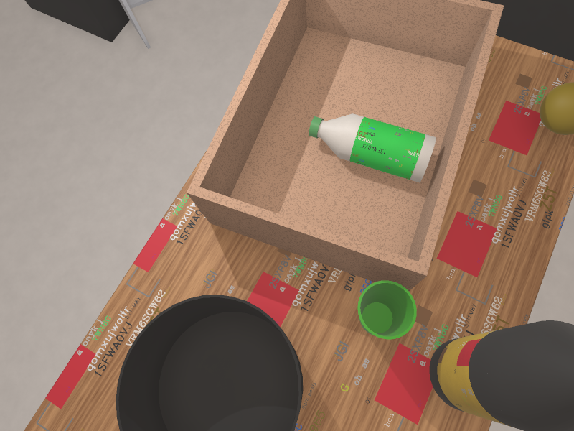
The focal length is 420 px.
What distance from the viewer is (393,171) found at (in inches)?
23.69

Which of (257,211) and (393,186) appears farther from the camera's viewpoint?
(393,186)

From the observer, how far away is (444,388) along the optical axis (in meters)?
0.490

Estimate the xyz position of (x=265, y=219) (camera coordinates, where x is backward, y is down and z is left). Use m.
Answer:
(-0.506, 0.005, 0.026)

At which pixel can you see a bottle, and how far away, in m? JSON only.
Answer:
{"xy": [376, 144], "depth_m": 0.588}

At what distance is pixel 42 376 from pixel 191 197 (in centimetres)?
125.3

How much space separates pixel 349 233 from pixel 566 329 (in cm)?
32.1

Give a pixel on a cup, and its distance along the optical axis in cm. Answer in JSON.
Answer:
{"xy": [387, 309], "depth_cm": 57.3}

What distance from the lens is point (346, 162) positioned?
651 mm

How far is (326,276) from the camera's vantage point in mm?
598

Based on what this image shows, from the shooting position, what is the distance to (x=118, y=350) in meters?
0.586

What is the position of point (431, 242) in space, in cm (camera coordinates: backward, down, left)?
(-48.2, 3.0, -16.4)

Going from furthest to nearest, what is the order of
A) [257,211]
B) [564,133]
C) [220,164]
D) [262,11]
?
[262,11] > [564,133] > [220,164] > [257,211]

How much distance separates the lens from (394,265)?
18.82 inches

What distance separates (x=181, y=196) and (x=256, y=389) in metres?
0.302

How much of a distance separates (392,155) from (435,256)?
0.506ft

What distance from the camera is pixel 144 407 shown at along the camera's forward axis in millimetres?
511

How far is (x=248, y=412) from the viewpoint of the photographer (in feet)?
1.782

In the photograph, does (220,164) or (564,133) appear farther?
(564,133)
